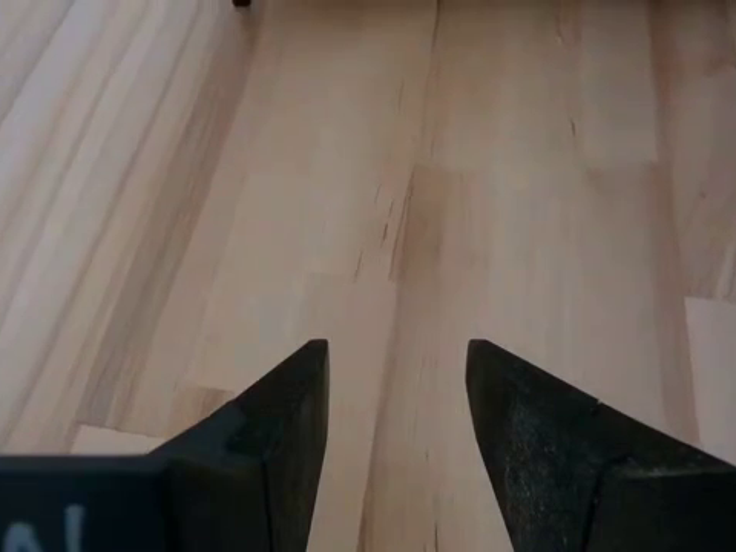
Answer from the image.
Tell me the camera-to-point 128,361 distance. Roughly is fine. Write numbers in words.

nine inches

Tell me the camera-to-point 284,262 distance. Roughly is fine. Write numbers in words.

ten inches

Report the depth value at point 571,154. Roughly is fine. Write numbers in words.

eleven inches

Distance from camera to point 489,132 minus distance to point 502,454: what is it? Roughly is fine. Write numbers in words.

eight inches

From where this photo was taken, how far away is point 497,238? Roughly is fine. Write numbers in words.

ten inches

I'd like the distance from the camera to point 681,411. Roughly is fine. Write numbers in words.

nine inches

